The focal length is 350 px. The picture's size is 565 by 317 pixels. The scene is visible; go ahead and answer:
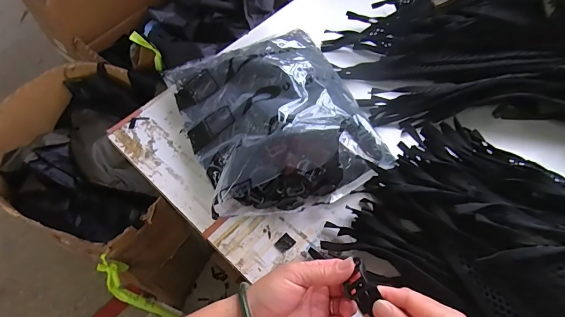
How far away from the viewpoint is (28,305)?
1.14m

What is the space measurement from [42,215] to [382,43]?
0.97m

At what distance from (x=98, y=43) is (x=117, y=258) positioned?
2.868ft

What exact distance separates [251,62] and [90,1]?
900 mm

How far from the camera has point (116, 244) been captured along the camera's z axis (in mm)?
731

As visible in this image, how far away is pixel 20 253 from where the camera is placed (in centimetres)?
123.8

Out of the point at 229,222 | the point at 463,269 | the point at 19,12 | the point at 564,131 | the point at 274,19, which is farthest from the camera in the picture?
the point at 19,12

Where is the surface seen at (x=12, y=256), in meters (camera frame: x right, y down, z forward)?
(-0.956, 0.345, 1.234)

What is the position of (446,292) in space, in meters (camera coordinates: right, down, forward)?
(0.186, 0.152, 0.394)

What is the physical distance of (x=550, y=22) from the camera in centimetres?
51.0

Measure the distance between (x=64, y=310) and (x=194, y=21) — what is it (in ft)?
3.35

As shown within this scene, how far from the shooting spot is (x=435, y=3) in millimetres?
573

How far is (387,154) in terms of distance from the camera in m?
0.49

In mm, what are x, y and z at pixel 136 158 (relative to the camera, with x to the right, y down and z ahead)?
(-233, 0, 557)

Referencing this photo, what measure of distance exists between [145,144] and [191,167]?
94 mm

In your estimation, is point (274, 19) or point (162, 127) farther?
point (274, 19)

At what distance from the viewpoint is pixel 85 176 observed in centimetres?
96.4

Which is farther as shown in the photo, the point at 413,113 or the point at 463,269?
the point at 413,113

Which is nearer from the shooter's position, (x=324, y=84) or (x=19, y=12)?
(x=324, y=84)

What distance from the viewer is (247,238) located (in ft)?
1.56

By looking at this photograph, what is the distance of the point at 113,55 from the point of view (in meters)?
1.17

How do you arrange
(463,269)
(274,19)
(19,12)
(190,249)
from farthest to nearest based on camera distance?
1. (19,12)
2. (190,249)
3. (274,19)
4. (463,269)

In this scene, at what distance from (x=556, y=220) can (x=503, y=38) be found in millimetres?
288
